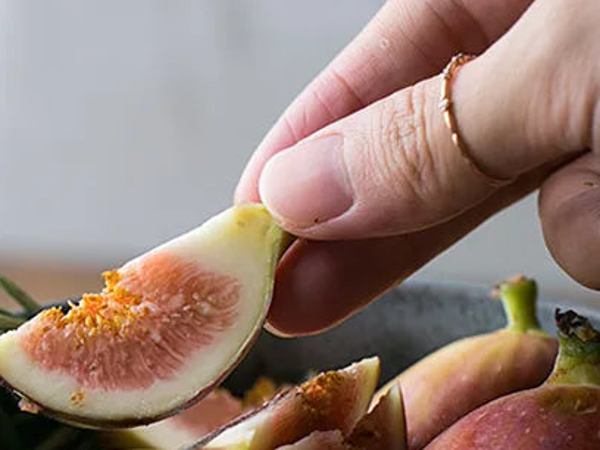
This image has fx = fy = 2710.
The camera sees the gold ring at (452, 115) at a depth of 43.5 cm.
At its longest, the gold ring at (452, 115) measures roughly 2.0 cm.
